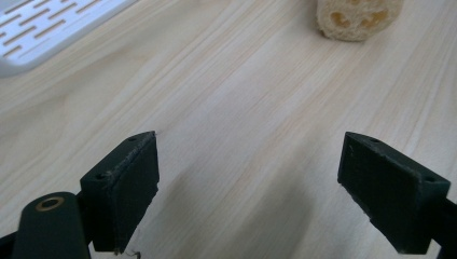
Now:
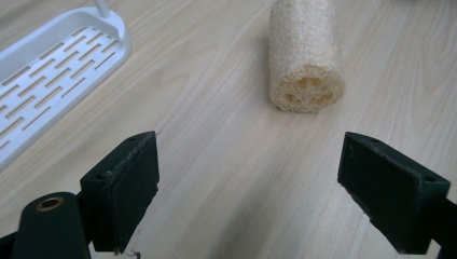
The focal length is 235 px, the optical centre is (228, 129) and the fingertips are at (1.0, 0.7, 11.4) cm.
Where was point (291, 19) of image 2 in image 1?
out of view
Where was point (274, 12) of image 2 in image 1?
out of view
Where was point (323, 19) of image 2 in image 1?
out of view
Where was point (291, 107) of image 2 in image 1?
[337, 32]
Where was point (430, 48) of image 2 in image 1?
out of view
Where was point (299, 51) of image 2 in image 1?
out of view
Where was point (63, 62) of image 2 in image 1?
out of view
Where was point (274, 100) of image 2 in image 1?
[320, 22]
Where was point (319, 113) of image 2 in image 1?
[366, 43]
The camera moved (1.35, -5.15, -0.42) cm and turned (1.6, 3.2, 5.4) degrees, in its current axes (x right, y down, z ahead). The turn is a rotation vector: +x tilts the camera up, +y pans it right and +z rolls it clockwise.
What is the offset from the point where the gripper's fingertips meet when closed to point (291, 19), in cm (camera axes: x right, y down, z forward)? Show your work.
Match in image 1: out of view, so can't triangulate
Estimated depth ≈ 15.4 cm
Right of the camera = (x − centre x) × depth / focal length = (291 − 228) × 15.4 / 235 = 4.1 cm
Down from the camera = (y − centre y) × depth / focal length = (19 − 129) × 15.4 / 235 = -7.2 cm
From the fingertips = (right, down, depth) − fingertips = (4.1, -7.2, 15.4) − (1.0, 0.7, 11.4) = (3.1, -7.9, 4.0) cm
Would the fingertips close on that exact spot? no
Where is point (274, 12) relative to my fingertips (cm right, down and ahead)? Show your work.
Match in image 1: out of view, so can't triangulate
Estimated depth ≈ 17.4 cm
Right of the camera = (x − centre x) × depth / focal length = (274 − 228) × 17.4 / 235 = 3.4 cm
Down from the camera = (y − centre y) × depth / focal length = (12 − 129) × 17.4 / 235 = -8.7 cm
From the fingertips = (right, down, depth) − fingertips = (3.4, -8.7, 17.4) − (1.0, 0.7, 11.4) = (2.4, -9.4, 6.0) cm
Would the fingertips close on that exact spot? no
